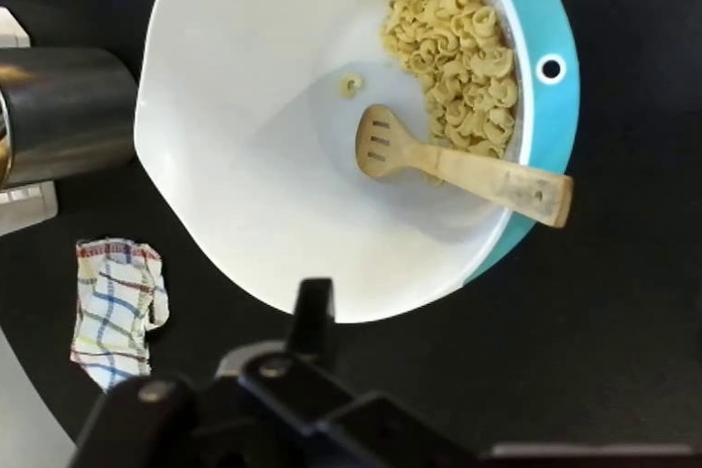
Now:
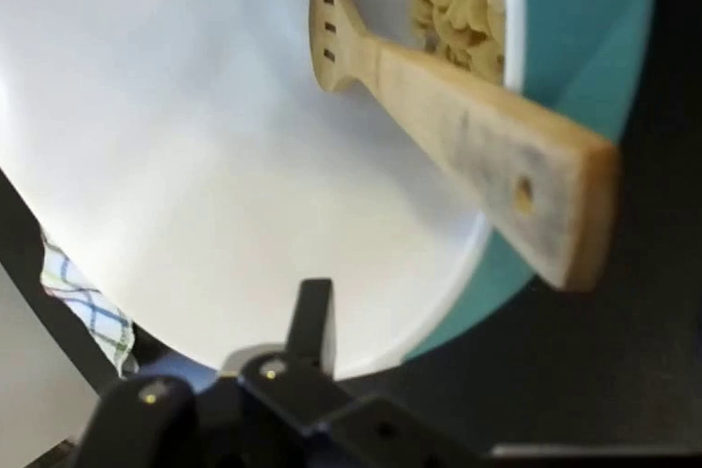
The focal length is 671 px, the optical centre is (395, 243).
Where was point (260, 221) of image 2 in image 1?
[335, 250]
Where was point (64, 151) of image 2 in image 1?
[212, 203]
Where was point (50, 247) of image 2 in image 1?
[87, 315]
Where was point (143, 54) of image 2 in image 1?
[257, 149]
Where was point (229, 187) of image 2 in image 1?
[310, 232]
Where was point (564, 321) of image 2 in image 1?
[520, 322]
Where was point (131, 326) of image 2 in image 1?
hidden
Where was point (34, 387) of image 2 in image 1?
out of view
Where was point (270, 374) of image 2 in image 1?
on the gripper
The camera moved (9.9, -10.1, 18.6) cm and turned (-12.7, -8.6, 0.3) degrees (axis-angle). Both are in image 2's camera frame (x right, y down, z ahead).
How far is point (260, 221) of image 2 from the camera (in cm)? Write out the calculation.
Match in image 1: (335, 250)
Lens distortion: small
Without the rotation = (335, 250) rotated by (12.7, 8.6, -0.3) degrees = (436, 99)
Disparity in x = 436 − 260 = 176 px
Pixels from centre = 436 − 395 = 41 px
Depth = (focal length × move right − pixels from centre × move ahead) ÷ disparity = (671 × 9.9 − 41 × 18.6) ÷ 176 = (6642.9 − 762.6) ÷ 176 = 5880.3 ÷ 176 = 33.4 cm
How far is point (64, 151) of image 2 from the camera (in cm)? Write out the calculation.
Match in image 1: (212, 203)
Lens distortion: small
Without the rotation = (212, 203) rotated by (12.7, 8.6, -0.3) degrees = (312, 53)
Disparity in x = 312 − 64 = 248 px
Pixels from centre = 312 − 395 = -83 px
Depth = (focal length × move right − pixels from centre × move ahead) ÷ disparity = (671 × 9.9 − (-83) × 18.6) ÷ 248 = (6642.9 − (-1543.8)) ÷ 248 = 8186.7 ÷ 248 = 33.0 cm
